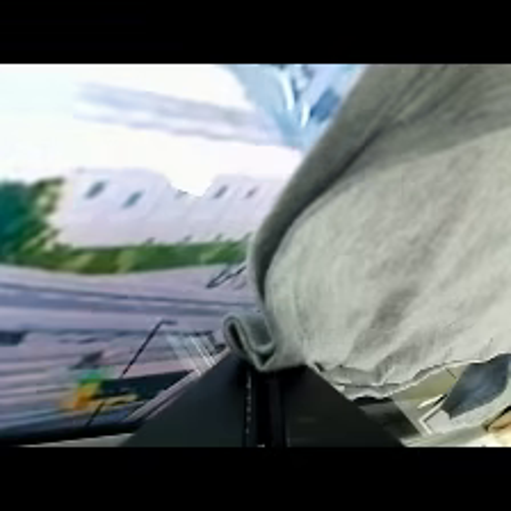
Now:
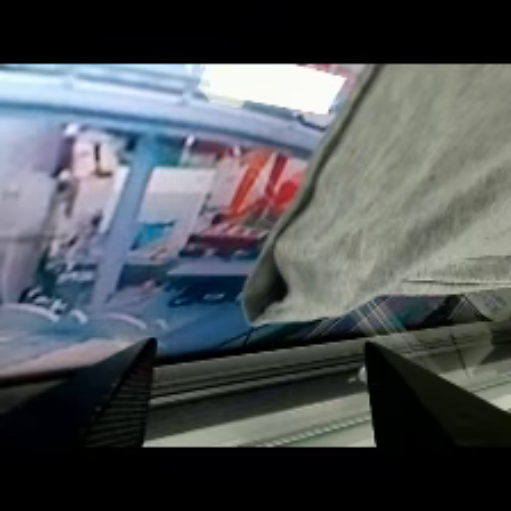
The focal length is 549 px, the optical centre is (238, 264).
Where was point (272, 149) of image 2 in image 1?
moved
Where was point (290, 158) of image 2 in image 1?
moved
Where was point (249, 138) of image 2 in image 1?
moved
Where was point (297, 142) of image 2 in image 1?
moved
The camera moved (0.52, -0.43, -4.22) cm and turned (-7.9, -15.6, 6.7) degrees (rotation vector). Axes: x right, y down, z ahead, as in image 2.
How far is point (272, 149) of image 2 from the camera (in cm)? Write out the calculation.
Same point in image 1: it moved, so can't triangulate
Depth by eye ~ 14.8 cm
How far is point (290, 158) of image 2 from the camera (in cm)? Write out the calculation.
Same point in image 1: it moved, so can't triangulate
Depth by eye ~ 15.3 cm
